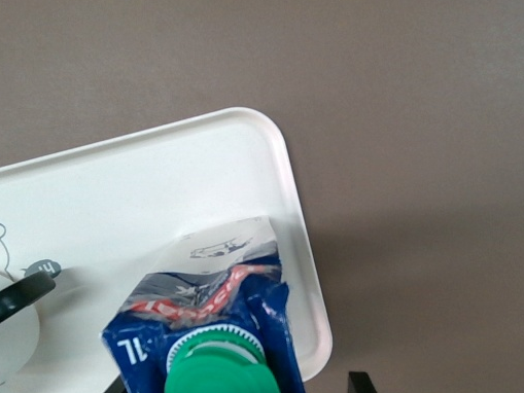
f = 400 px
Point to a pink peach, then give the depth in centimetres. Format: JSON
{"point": null, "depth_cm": null}
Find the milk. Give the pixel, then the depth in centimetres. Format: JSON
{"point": [217, 368], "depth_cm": 11}
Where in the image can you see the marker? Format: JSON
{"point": null}
